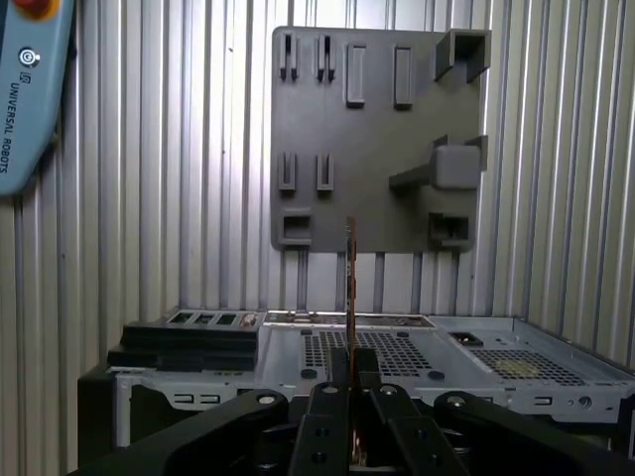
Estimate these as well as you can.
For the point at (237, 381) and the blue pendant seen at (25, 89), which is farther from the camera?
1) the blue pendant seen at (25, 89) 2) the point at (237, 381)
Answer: 1) the blue pendant seen at (25, 89)
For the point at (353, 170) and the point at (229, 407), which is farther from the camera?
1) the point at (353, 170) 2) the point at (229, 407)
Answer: 1) the point at (353, 170)
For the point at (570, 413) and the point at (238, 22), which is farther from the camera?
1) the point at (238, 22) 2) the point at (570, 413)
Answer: 1) the point at (238, 22)
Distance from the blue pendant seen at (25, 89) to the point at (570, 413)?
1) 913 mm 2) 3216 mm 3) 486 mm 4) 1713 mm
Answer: 3) 486 mm
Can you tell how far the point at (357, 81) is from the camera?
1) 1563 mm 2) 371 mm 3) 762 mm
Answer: 2) 371 mm
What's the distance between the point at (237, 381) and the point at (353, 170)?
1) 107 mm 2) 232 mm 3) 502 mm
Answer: 2) 232 mm
